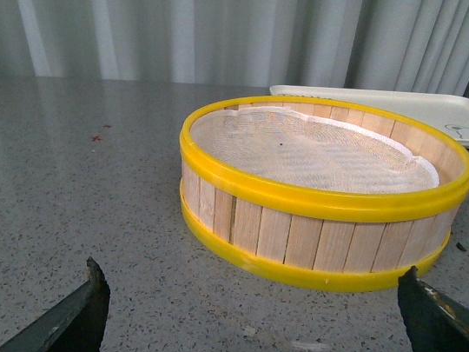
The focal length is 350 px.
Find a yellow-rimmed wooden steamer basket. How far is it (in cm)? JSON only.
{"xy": [295, 235], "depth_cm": 19.4}
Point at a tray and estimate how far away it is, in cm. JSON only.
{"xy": [465, 119], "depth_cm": 58.3}
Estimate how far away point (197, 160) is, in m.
0.220
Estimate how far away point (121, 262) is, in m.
0.224
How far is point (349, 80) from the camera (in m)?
0.727
